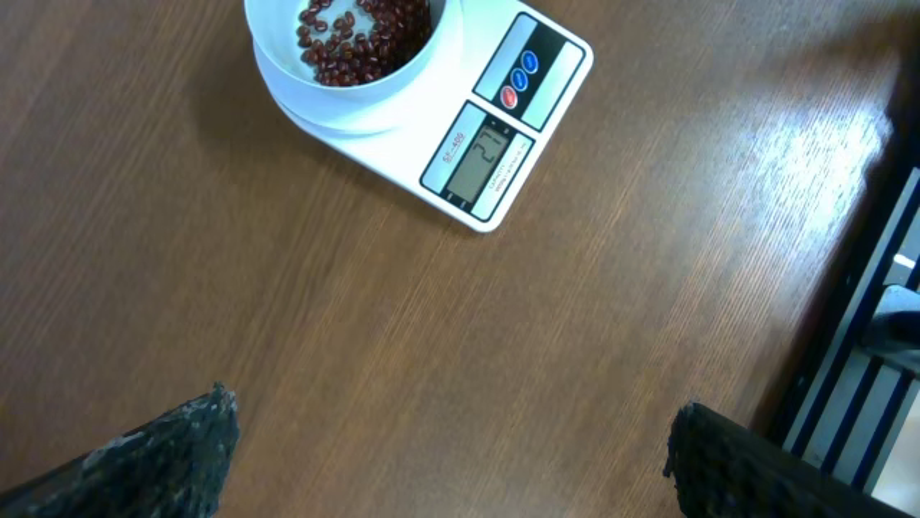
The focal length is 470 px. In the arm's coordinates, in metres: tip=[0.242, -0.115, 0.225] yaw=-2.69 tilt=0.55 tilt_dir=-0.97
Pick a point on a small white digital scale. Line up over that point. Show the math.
Small white digital scale: pixel (452, 135)
Going straight down, the gripper lands at: (487, 338)
Offset right in the image ≈ -0.025 m
Offset up in the image ≈ 0.139 m
Image right, in the arm's axes = (cos(yaw), sin(yaw)) = (cos(-2.69), sin(-2.69)) = (-0.900, -0.436)
Image up, in the arm's axes = (-sin(yaw), cos(yaw)) = (0.436, -0.900)
Move = offset right * image right + offset up * image up = -0.025 * (-0.900, -0.436) + 0.139 * (0.436, -0.900) = (0.083, -0.114) m
New position = tip + move = (0.242, -0.115) + (0.083, -0.114) = (0.325, -0.229) m
Length of the move = sqrt(0.083^2 + (-0.114)^2) = 0.141 m
Already lined up (within 0.02 m)? 0.141 >= 0.02, so no
